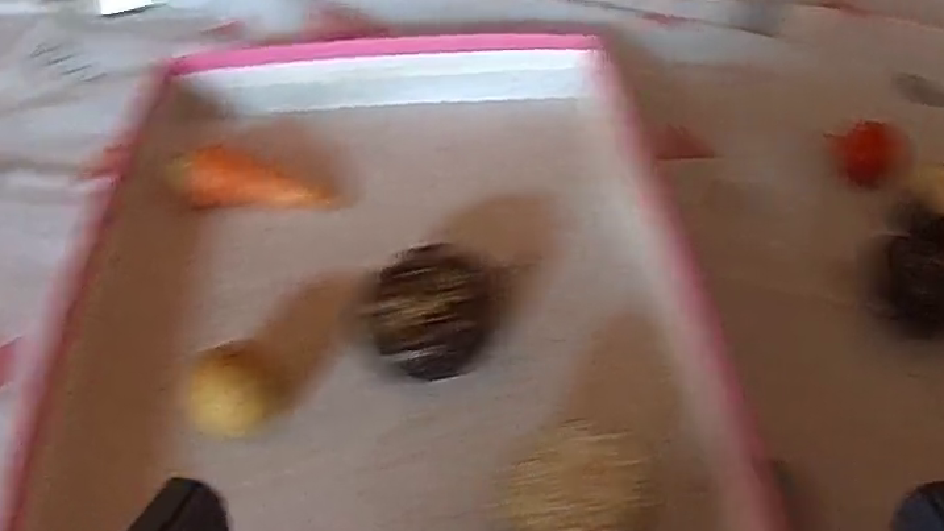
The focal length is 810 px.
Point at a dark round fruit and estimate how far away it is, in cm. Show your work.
Position in the image: (431, 308)
Opposite edges: (391, 364), (468, 256)
Size in pixels = sqrt((468 - 391)**2 + (364 - 256)**2) = 133 px
True size ~ 3.9 cm
Depth = focal length * true size / size in pixels = 810 * 3.9 / 133 = 23.8 cm
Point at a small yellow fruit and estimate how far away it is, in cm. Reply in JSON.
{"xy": [233, 391], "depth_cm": 20.2}
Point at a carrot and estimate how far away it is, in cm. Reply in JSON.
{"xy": [211, 178], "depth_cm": 27.4}
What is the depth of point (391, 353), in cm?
22.3
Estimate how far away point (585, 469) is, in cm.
18.9
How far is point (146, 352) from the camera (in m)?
0.231
